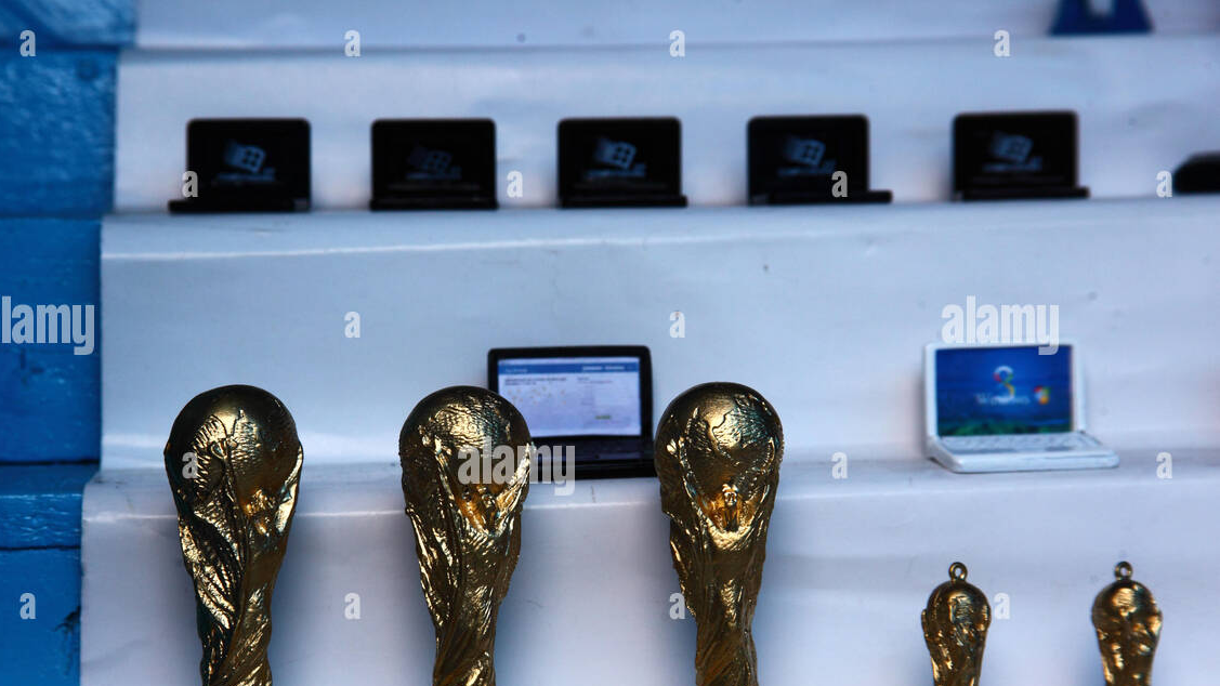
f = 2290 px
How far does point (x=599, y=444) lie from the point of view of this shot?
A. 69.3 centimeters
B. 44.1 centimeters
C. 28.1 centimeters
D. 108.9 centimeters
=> A
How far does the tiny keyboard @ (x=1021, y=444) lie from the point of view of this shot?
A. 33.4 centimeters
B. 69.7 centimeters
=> B
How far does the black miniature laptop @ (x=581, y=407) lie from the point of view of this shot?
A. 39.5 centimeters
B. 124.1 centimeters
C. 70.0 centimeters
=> C
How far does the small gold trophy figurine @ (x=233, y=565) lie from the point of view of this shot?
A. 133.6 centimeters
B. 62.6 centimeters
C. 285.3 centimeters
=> B
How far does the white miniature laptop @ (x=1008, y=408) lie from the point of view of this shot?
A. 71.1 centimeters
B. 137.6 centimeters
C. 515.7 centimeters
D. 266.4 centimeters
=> A
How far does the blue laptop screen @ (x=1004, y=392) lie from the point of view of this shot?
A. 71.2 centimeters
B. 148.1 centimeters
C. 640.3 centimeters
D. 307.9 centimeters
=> A
